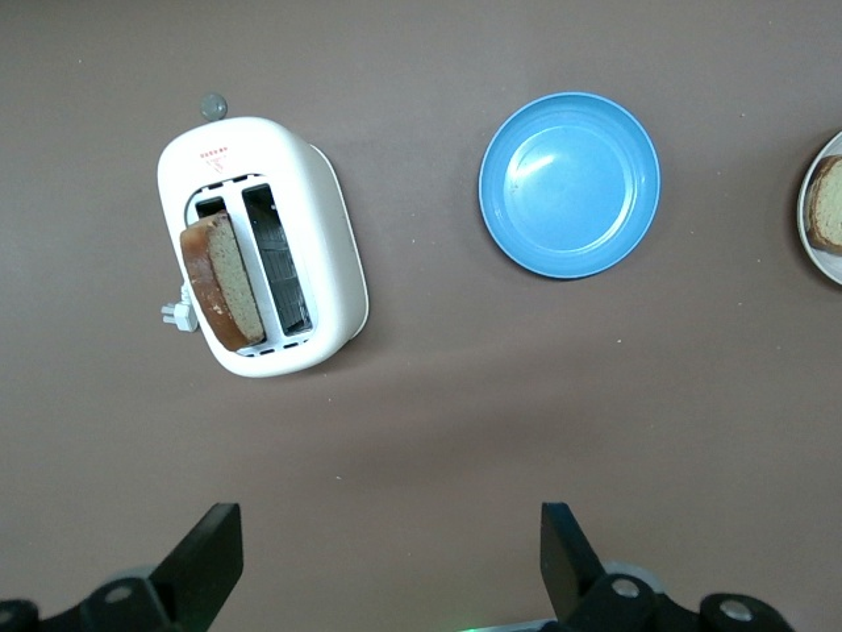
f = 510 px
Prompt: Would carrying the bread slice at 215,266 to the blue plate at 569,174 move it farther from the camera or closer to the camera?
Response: Farther.

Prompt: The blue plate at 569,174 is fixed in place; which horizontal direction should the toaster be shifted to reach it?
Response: Right.

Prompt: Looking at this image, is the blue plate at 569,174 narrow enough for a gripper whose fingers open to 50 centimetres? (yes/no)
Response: Yes.

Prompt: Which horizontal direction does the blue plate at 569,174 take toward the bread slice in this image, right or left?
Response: Left.

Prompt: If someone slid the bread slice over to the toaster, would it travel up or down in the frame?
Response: Up.

